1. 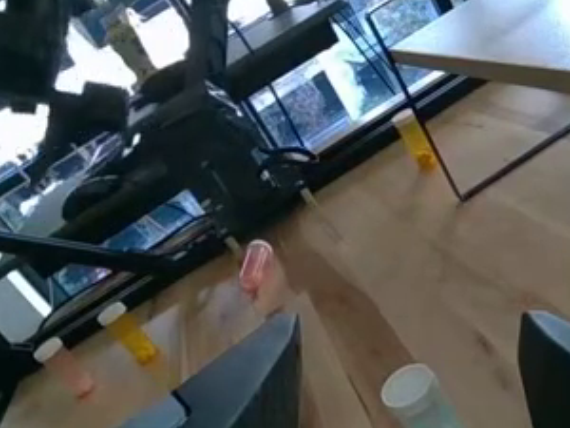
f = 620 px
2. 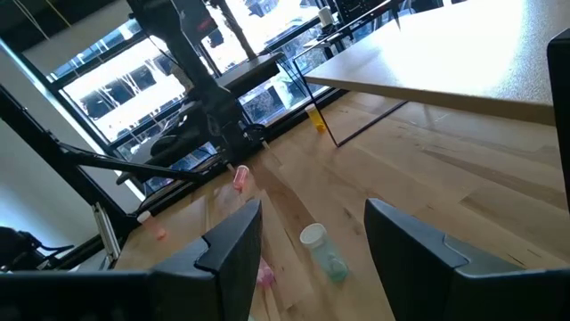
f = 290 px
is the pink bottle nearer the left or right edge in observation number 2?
Left
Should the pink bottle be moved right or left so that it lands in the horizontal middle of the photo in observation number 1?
Right
